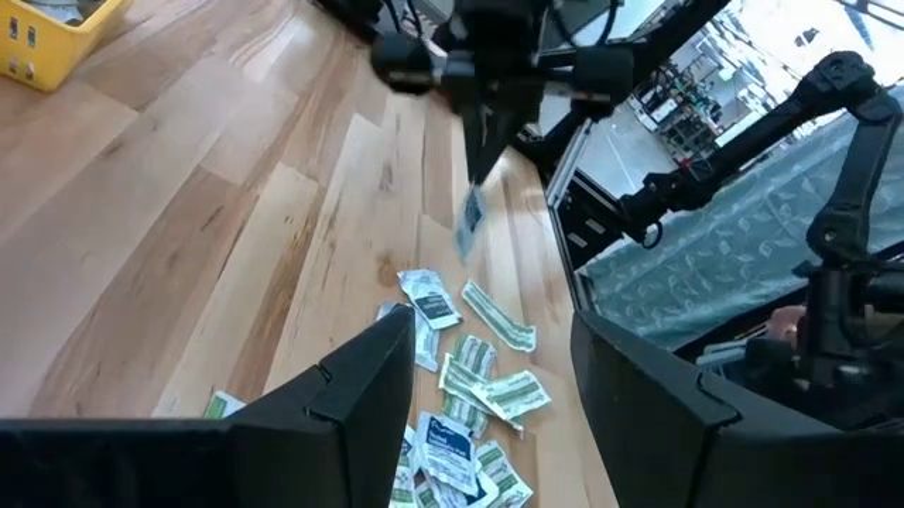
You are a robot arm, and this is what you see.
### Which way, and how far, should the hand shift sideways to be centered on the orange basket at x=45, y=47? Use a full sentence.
To line the gripper up with the orange basket at x=45, y=47, it needs to move 22.5 cm to the left.

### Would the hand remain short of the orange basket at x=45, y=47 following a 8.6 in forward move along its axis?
no

